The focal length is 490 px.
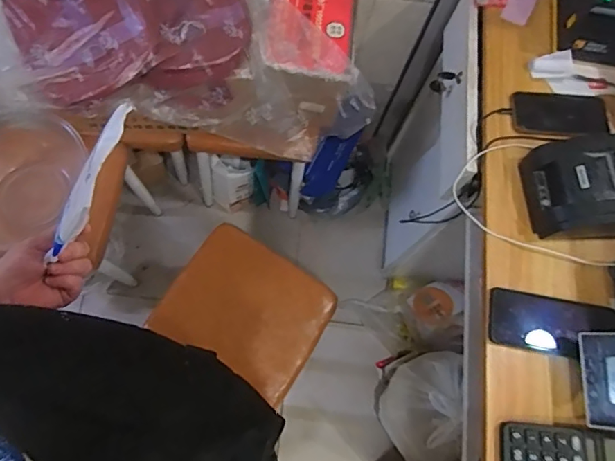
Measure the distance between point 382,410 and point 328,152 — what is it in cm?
66.2

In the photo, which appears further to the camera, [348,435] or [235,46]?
[348,435]

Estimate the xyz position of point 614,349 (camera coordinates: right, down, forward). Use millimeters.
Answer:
(362, 141, 630)

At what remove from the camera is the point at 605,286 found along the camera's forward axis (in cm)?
72.3

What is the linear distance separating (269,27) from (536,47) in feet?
1.532

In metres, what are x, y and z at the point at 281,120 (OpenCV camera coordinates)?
(-0.056, -0.227, 1.004)

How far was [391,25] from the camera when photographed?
1107 mm

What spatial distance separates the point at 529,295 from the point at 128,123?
2.657 feet

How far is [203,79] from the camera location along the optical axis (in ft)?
2.819

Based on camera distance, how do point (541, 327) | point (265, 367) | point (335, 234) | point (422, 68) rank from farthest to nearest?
1. point (335, 234)
2. point (422, 68)
3. point (265, 367)
4. point (541, 327)

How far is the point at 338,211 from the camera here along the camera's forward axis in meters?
1.390

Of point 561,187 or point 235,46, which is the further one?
point 235,46

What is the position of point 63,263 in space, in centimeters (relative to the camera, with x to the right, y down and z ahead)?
(-24.7, 3.3, 47.5)

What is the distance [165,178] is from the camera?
1.497 m

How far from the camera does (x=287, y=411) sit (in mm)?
1365

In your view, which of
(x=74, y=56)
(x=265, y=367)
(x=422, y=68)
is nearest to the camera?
(x=74, y=56)

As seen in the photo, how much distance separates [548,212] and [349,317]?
2.600ft

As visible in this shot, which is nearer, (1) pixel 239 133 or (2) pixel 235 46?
(2) pixel 235 46

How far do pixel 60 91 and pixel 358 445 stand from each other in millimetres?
1121

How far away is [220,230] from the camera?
1020 millimetres

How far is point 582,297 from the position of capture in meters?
0.712

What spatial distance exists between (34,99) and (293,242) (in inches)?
35.29

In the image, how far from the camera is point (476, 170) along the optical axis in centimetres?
78.7
